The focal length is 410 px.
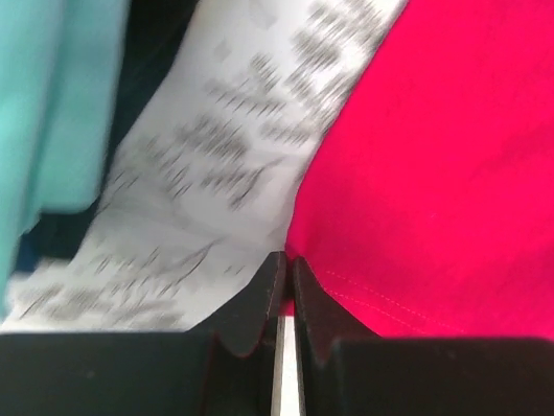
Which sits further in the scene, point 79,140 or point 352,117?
point 352,117

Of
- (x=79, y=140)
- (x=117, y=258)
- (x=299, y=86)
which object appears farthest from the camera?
(x=117, y=258)

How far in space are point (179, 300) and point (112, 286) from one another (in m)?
0.026

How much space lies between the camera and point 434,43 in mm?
127

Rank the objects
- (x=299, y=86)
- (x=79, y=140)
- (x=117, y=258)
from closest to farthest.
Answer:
1. (x=79, y=140)
2. (x=299, y=86)
3. (x=117, y=258)

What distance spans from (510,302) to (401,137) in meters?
0.079

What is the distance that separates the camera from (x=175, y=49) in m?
0.126

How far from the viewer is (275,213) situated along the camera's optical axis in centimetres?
14.8

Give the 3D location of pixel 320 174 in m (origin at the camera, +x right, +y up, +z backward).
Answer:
(0.015, 0.012, -0.141)

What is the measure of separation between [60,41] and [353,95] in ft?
0.274

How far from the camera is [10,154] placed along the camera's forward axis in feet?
0.324

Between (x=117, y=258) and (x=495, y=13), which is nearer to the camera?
(x=495, y=13)

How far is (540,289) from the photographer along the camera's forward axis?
5.94 inches

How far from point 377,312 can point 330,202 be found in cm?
4.8

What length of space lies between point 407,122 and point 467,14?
0.037m

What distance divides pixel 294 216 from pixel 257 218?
1.3cm

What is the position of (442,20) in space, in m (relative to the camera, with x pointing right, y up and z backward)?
(0.051, 0.058, -0.124)

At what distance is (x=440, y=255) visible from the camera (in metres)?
0.149

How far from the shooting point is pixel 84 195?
11.8 centimetres

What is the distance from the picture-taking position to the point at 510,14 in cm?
12.3

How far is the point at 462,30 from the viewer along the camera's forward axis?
0.410 ft

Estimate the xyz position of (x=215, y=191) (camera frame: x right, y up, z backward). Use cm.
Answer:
(-2.1, 0.6, -14.6)

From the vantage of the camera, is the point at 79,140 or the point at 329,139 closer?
the point at 79,140
